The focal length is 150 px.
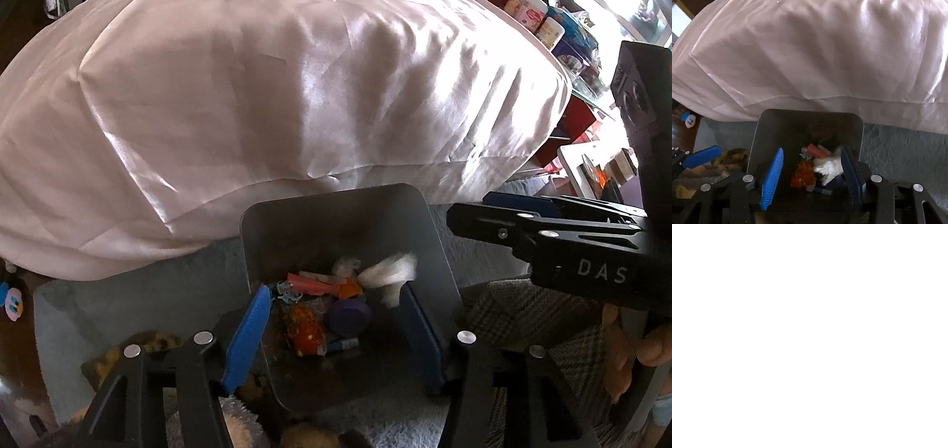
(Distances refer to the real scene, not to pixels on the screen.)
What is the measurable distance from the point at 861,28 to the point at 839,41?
31mm

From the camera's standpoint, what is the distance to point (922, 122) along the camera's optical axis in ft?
0.809

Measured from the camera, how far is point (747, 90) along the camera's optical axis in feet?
0.974

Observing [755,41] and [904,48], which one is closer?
[904,48]

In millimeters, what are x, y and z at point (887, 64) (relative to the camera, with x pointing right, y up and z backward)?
(98, 61, -164)

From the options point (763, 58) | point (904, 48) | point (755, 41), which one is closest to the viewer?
point (904, 48)

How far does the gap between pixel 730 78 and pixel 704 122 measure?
1.977 feet

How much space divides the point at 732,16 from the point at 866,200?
28.9 cm

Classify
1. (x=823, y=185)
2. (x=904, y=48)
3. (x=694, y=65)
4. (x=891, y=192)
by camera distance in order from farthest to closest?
1. (x=823, y=185)
2. (x=694, y=65)
3. (x=904, y=48)
4. (x=891, y=192)

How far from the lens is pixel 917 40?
11.9cm

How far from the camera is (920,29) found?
0.106 meters

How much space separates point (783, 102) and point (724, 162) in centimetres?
36.2

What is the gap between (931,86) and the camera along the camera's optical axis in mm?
167

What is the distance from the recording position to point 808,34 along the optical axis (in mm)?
152

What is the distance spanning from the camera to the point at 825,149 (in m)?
0.426

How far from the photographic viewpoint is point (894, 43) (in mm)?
134

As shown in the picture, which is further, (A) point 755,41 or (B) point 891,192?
(A) point 755,41

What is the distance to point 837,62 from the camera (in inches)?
7.38

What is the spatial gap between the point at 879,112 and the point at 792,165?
300mm

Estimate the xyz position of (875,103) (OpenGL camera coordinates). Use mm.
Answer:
(119, 16, -251)

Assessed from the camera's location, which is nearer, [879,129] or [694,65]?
[694,65]

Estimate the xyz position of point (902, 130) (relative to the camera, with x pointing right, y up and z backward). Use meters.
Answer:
(0.286, -0.057, -0.394)

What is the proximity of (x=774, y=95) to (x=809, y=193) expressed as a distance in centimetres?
29.3
